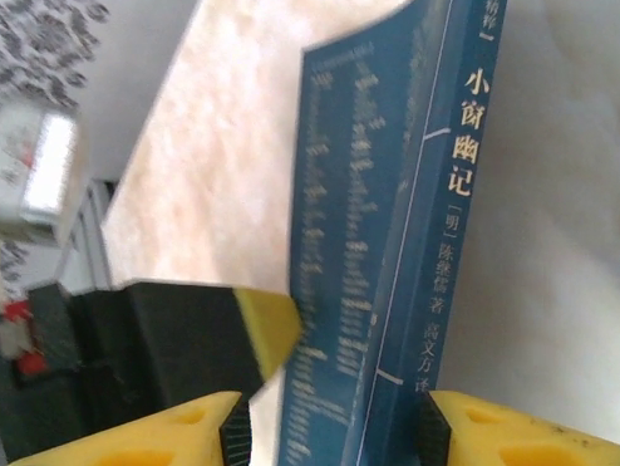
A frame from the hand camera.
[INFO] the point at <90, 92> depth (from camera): 41 cm
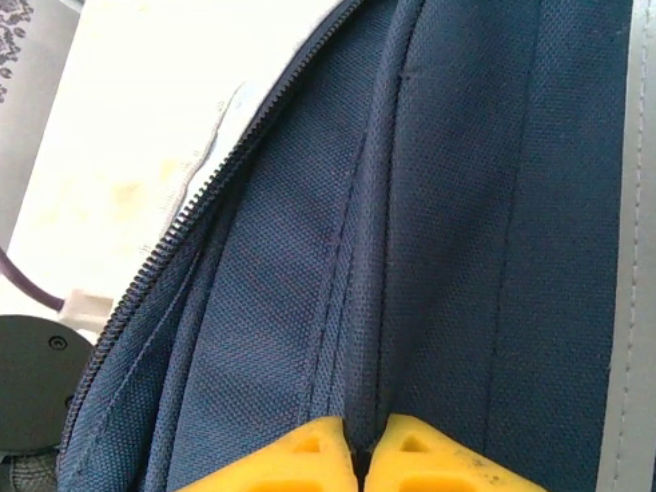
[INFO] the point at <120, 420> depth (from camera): 11 cm
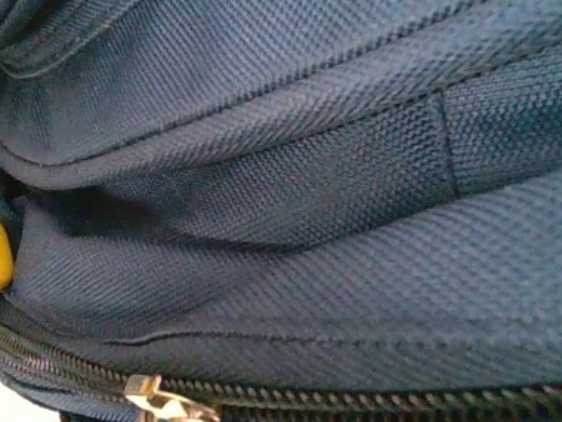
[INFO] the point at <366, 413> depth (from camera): 7 cm
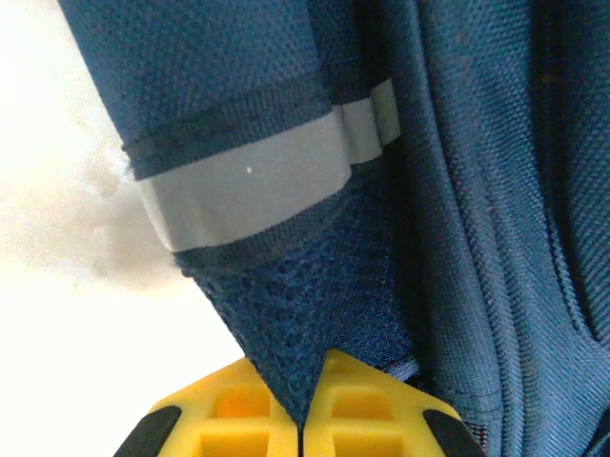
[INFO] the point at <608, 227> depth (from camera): 9 cm
